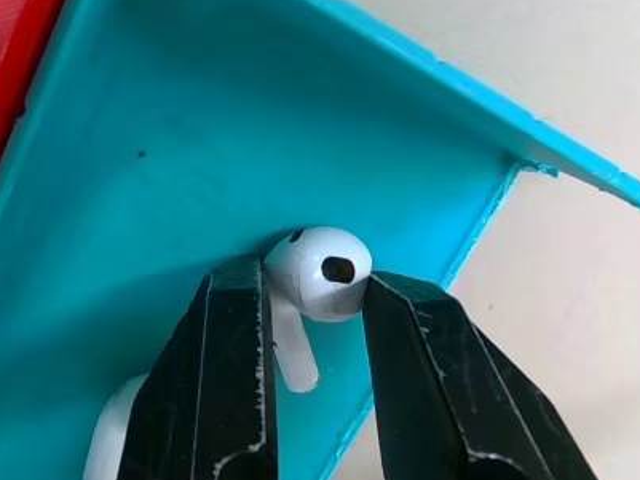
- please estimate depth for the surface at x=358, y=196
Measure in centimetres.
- ~10.3 centimetres
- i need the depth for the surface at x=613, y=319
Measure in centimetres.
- ~12.7 centimetres
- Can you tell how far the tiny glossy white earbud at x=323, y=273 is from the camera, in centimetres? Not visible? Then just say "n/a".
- ~9.4 centimetres
